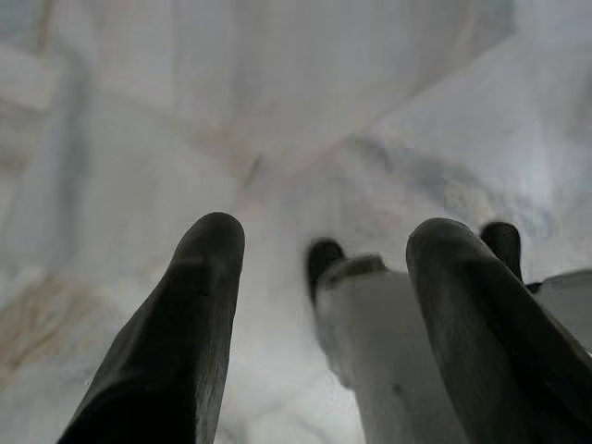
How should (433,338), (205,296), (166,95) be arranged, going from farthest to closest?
(166,95) > (433,338) > (205,296)

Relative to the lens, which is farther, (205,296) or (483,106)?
(483,106)

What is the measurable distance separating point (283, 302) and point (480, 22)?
0.559 meters

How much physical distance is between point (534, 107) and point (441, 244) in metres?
0.661

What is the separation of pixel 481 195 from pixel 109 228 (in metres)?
0.617

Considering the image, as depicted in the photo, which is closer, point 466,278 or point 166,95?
point 466,278

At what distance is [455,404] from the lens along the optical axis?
78mm

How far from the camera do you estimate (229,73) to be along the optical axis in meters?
0.604

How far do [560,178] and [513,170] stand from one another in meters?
0.079

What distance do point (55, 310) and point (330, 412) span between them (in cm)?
49.2

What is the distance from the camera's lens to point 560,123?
61.3 cm

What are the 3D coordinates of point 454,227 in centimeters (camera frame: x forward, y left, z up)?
(9.7, -4.0, -0.1)

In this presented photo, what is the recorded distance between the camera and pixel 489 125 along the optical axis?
24.13 inches

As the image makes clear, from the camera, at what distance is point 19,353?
623mm

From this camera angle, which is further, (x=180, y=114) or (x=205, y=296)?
(x=180, y=114)

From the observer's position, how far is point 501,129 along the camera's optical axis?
2.012ft

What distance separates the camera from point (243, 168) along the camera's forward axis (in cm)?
61.4

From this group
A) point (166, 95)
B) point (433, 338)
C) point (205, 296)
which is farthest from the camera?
point (166, 95)

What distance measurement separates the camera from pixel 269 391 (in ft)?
2.060

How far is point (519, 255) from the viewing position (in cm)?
57.0

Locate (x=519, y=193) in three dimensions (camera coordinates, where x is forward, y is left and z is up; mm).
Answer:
(621, -367, 46)

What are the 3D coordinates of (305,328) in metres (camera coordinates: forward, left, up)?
(0.625, -0.011, -0.179)

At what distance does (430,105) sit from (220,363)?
617 millimetres
